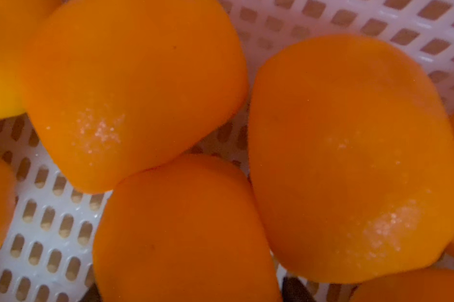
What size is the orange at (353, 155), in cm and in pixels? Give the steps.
Real size ≈ 5.1 cm
Edges: (252, 179), (451, 133)
Size in the image = √((451 − 252)² + (179 − 133)²) = 204 px
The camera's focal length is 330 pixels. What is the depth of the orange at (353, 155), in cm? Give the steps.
Depth = focal length × real size / size in the image = 330 × 5.1 / 204 = 8.2 cm
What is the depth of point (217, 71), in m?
0.094
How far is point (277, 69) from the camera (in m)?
0.096
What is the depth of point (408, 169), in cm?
7.8
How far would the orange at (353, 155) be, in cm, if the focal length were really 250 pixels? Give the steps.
Depth = focal length × real size / size in the image = 250 × 5.1 / 204 = 6.2 cm
